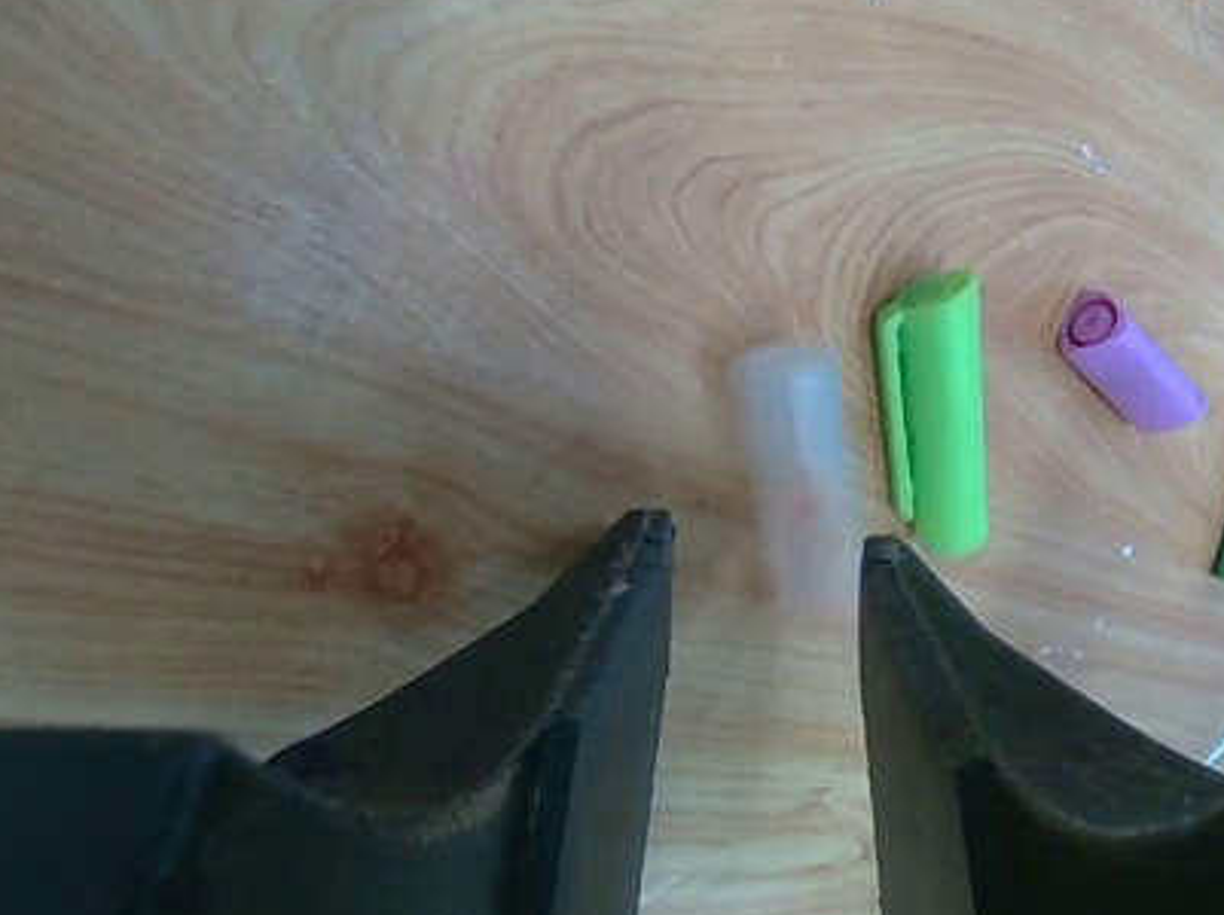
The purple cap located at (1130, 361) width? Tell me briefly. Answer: My estimate is 0.5 inches.
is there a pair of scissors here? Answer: no, there aren't any scissors in view.
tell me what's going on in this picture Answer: two dark gripper jaws reach in from the bottom over a light wood-grain surface. a blurry, whitish see-through cylinder is near the jaw tips, with a bright green pen cap and a small purple cap to its right. a bit of something dark green just shows at the right edge.
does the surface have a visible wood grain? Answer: yes, it has curving wood grain lines all over it.
